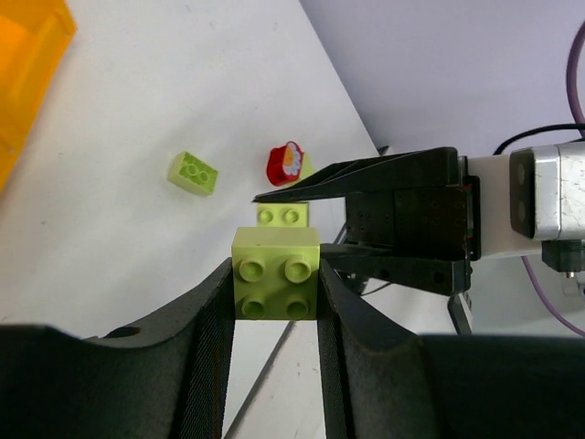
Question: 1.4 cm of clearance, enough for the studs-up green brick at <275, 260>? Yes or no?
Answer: No

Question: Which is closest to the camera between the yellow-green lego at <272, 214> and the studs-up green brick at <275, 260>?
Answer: The studs-up green brick

